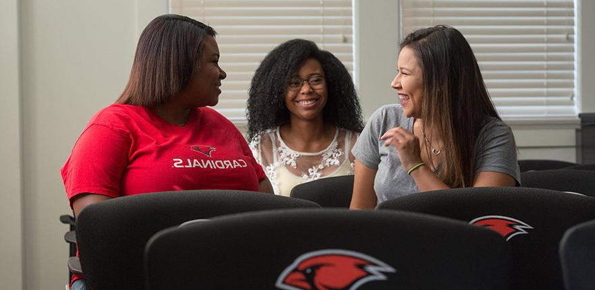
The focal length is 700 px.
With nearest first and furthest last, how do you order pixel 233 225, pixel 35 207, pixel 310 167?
pixel 233 225 < pixel 310 167 < pixel 35 207

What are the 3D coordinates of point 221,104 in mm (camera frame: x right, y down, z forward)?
(-480, -258, 4438)

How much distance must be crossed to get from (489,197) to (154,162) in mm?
1077

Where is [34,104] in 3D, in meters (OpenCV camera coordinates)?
(-1.58, -0.24, 4.20)

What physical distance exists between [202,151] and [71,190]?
45cm

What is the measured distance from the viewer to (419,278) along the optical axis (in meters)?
0.99

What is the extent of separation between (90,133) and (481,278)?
55.5 inches

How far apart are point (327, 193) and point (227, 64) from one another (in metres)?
1.92

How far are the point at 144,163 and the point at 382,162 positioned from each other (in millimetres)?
880

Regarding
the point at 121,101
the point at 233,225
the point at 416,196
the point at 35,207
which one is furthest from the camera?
the point at 35,207

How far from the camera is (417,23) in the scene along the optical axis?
452cm

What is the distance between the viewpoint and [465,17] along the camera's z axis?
4.62m

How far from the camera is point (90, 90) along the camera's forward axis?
4242 mm

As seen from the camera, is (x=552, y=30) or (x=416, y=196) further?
(x=552, y=30)

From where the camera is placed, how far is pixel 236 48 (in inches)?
174

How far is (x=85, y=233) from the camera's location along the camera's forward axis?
1431 mm

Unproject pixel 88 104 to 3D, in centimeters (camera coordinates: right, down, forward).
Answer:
(-127, -25, 424)

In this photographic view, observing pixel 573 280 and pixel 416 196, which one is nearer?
pixel 573 280

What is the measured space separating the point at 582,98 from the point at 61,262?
3.50 meters

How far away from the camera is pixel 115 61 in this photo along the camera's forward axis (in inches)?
168

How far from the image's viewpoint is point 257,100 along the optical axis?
3818 mm

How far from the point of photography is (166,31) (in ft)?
7.65
